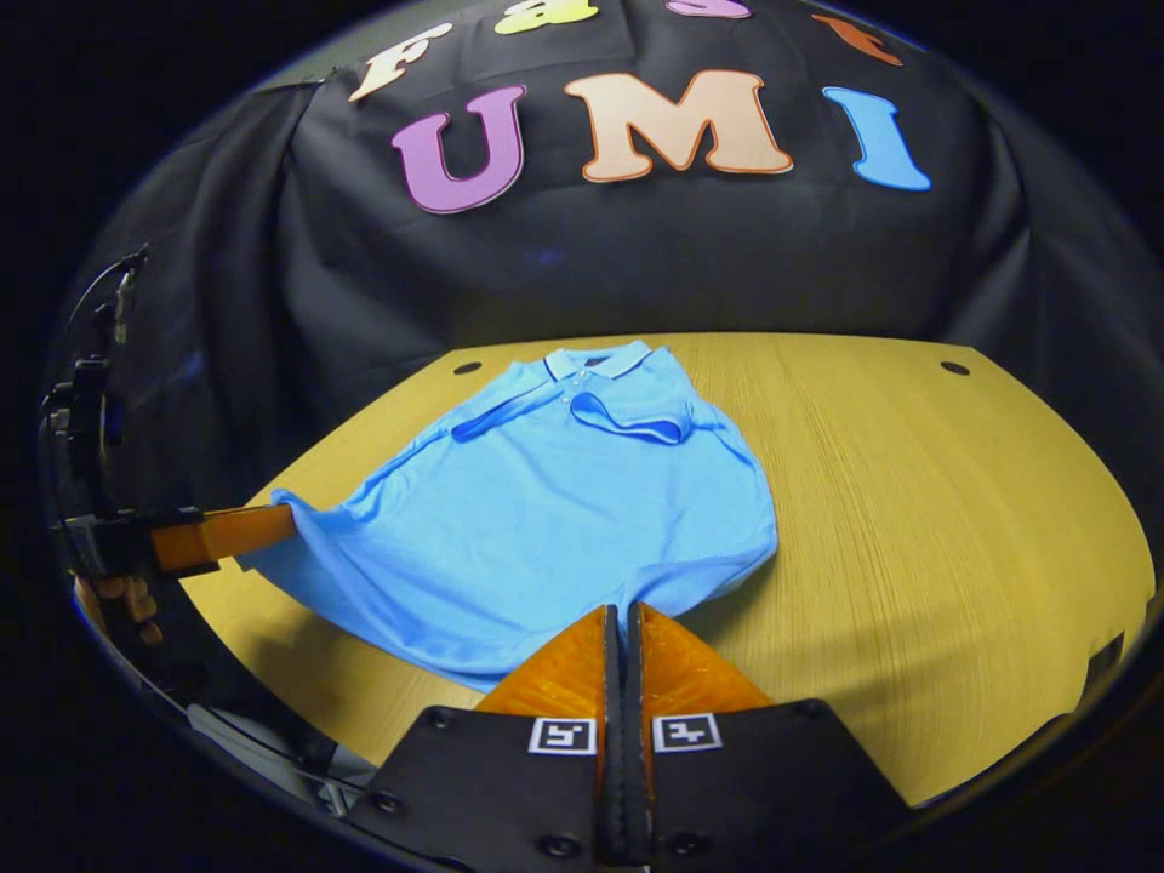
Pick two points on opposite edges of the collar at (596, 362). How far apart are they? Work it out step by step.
Real size ≈ 14.2 cm
Opposite edges: (549, 367), (645, 357)
Size in the image = √((645 - 549)² + (367 - 357)²) = 97 px
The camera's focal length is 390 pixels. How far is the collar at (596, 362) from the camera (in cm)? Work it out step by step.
Distance = focal length × real size / size in the image = 390 × 14.2 / 97 = 57.1 cm
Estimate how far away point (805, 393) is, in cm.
42.8
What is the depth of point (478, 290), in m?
0.671
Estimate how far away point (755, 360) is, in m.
0.534
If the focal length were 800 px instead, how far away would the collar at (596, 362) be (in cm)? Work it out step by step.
Distance = focal length × real size / size in the image = 800 × 14.2 / 97 = 117.1 cm
